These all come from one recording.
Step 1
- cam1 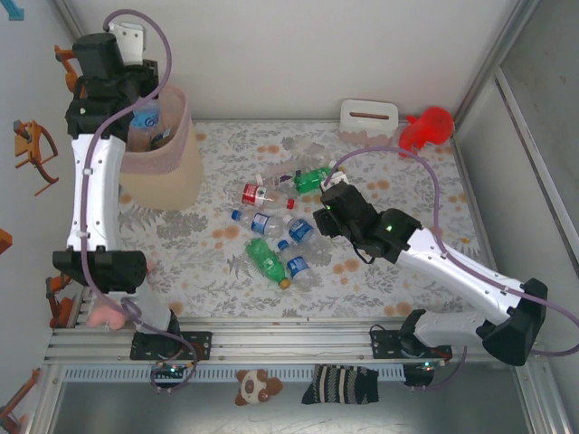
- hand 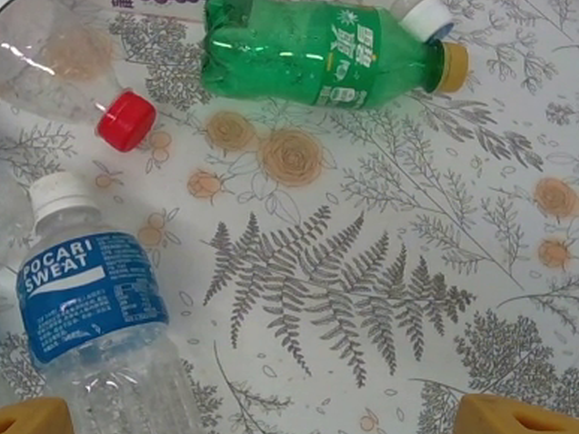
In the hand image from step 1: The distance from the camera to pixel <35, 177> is 33 cm.
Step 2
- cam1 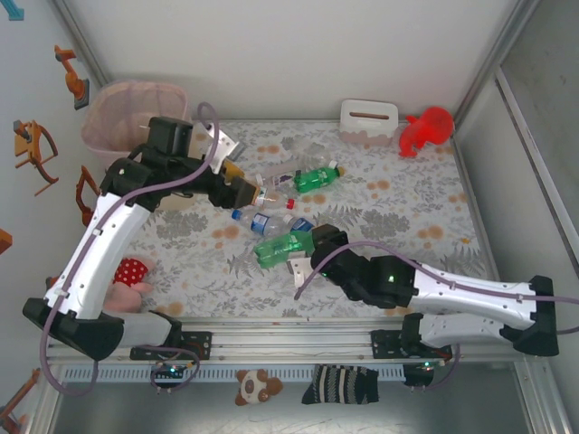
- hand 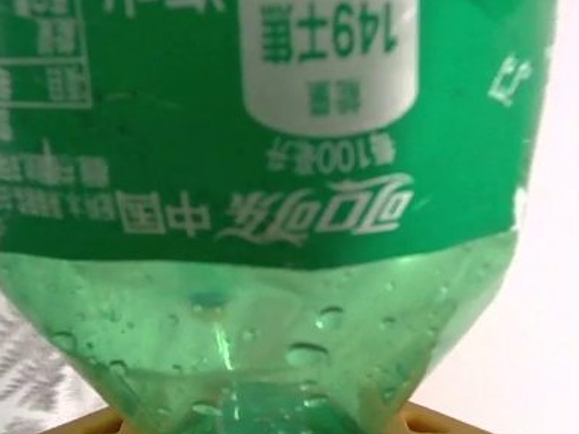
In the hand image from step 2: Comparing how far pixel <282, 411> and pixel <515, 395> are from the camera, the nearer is pixel <282, 411>.
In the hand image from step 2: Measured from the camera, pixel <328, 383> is 6 cm away.
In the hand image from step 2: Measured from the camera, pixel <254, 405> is 6 cm away.
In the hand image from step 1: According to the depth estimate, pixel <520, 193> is 39 cm from the camera.
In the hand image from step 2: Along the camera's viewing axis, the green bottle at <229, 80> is 5 cm out.
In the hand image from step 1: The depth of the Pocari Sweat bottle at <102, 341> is 25 cm.
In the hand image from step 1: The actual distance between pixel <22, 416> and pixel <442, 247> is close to 31 cm.
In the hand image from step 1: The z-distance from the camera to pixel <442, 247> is 36 cm.
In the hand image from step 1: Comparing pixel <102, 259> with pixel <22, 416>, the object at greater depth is pixel <102, 259>.
